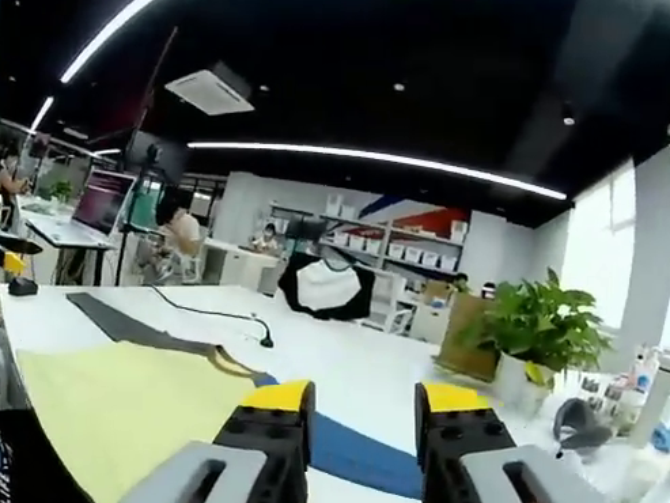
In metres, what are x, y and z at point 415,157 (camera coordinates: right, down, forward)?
(1.141, -1.379, 3.890)

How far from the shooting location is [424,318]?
9.301 ft

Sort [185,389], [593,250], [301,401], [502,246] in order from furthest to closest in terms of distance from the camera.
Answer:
[502,246], [593,250], [185,389], [301,401]

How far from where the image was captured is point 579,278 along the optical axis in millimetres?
2597

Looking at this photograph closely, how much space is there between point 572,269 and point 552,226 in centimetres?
129.2

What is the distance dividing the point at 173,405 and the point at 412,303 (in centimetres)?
284.6

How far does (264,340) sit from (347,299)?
25.83 inches

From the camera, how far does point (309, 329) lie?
98.2 cm

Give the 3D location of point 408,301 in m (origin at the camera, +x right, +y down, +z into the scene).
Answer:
(0.810, 0.554, 3.087)

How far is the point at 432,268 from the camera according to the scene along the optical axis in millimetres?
4932

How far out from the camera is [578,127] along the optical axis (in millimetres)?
1803

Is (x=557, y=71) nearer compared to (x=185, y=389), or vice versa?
(x=185, y=389)

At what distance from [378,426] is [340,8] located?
2.344 metres

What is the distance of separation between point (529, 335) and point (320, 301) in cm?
93.5

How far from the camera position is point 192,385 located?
1.322 ft

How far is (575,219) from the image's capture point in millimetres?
2992

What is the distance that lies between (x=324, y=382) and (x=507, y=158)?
355.2cm

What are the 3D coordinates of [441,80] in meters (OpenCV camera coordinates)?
(0.900, -1.526, 2.094)

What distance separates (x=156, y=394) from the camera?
33.5 centimetres

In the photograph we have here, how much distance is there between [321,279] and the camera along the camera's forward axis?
139.9 cm

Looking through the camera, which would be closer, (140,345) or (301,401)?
(301,401)

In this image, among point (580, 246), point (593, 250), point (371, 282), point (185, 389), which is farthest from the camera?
point (580, 246)

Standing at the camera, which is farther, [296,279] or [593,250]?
[593,250]
